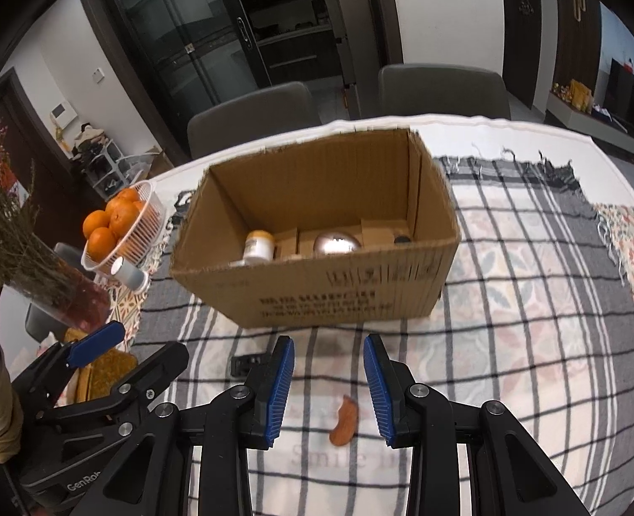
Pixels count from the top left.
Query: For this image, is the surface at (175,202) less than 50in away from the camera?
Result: yes
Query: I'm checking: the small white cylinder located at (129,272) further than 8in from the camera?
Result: yes
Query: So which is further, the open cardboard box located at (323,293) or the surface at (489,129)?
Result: the surface at (489,129)
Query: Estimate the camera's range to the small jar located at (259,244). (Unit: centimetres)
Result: 32.7cm
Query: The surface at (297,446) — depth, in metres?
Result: 0.225m
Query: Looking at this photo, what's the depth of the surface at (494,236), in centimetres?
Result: 30.4cm
